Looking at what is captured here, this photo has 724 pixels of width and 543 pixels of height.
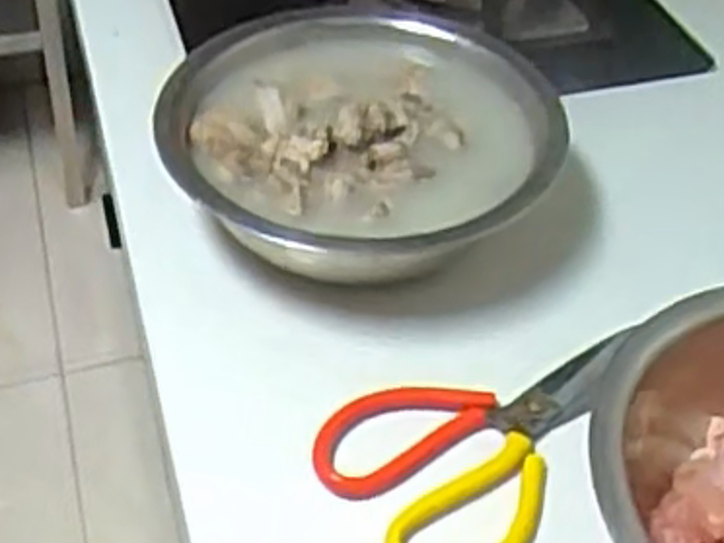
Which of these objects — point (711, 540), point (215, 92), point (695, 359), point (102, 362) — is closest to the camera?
point (711, 540)

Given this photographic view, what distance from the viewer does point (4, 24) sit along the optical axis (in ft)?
5.52

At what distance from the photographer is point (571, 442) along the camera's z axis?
68.2 cm

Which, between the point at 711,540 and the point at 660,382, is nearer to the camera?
the point at 711,540

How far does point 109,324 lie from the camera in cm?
170.9

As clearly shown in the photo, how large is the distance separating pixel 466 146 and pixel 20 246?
123.7cm

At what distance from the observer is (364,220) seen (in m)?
0.70

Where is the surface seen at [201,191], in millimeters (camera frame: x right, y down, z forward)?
(-101, -51, 709)

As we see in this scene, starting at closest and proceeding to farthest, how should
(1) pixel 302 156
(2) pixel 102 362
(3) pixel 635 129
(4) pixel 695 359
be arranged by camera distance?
1. (4) pixel 695 359
2. (1) pixel 302 156
3. (3) pixel 635 129
4. (2) pixel 102 362

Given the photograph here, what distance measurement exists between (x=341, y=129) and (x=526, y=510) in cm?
26.5

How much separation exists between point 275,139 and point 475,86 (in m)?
0.16

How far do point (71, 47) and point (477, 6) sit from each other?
977 millimetres

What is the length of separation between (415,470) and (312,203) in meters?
0.18

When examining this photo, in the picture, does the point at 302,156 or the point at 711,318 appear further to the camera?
the point at 302,156

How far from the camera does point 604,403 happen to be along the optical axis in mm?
585

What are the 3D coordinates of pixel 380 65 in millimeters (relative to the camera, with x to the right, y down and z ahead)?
(14, -157, 847)

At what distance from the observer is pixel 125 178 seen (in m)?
0.91

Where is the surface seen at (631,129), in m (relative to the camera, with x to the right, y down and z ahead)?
(0.219, -0.116, 0.912)

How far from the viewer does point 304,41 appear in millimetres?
849

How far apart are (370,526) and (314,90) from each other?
12.66 inches

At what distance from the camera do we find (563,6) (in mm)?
973

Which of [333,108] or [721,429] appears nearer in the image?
[721,429]

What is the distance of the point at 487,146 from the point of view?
29.44 inches
